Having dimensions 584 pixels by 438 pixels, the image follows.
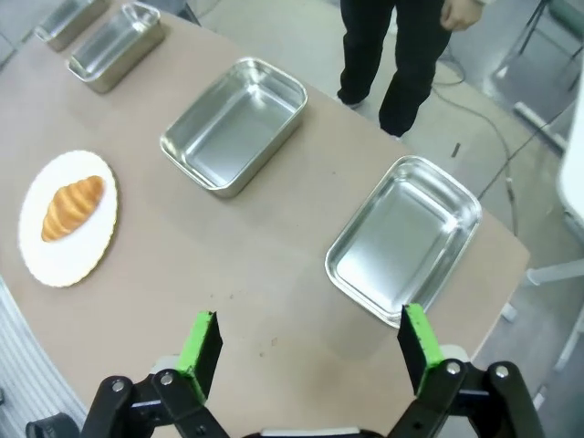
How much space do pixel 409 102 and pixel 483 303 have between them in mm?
936

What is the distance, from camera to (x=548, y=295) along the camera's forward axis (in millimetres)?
1139

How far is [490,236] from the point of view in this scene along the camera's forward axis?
1.300 feet

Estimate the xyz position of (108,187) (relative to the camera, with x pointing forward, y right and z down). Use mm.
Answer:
(437, -275, -57)

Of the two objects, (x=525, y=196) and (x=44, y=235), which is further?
(x=525, y=196)

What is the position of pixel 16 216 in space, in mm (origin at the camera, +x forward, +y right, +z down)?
(456, -509, -17)

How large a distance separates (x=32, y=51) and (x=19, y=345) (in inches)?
28.86

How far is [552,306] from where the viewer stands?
1125 mm

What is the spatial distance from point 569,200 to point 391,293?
14.03 inches

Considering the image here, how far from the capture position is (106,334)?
1.303 ft

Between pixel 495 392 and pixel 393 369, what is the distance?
32.0 cm

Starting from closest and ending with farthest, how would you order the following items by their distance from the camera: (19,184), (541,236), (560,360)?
(19,184)
(560,360)
(541,236)

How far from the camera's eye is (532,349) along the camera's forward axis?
1090 mm

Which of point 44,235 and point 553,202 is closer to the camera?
point 44,235

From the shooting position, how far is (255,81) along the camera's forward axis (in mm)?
458

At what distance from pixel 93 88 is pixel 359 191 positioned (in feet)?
1.59

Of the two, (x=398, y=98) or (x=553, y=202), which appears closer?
(x=398, y=98)

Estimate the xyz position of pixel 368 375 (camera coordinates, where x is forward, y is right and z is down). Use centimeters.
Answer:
(36.5, 9.2, 18.2)

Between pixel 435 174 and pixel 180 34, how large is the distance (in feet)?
1.66

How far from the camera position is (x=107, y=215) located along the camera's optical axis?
0.43 meters

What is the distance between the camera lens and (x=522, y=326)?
1122 mm

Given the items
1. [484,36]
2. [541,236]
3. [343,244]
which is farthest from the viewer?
[484,36]

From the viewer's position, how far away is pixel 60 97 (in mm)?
513
